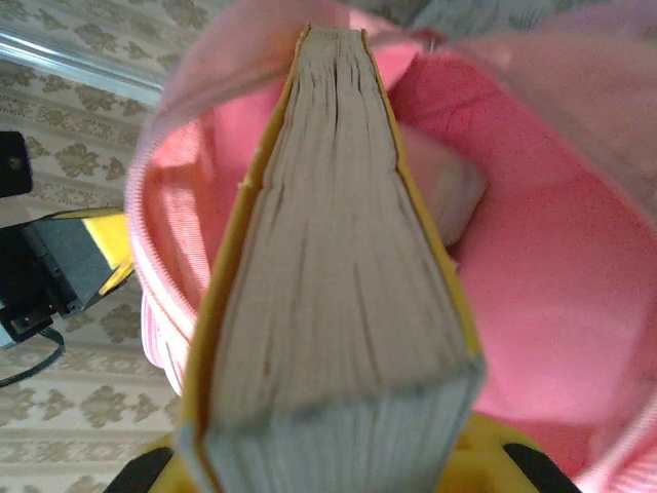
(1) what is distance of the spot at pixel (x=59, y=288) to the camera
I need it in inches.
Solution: 10.0 in
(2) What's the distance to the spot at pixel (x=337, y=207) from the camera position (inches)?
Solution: 2.7 in
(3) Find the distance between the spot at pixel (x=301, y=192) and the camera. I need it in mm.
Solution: 70 mm
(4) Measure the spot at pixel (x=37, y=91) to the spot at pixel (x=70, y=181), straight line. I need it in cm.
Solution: 17.7 cm
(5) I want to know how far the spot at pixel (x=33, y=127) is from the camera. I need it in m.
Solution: 0.714 m
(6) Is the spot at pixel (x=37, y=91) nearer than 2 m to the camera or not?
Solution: yes
